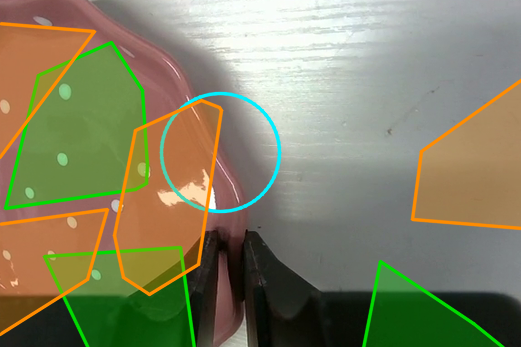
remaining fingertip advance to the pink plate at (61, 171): 1.3 inches
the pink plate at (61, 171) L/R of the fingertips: left
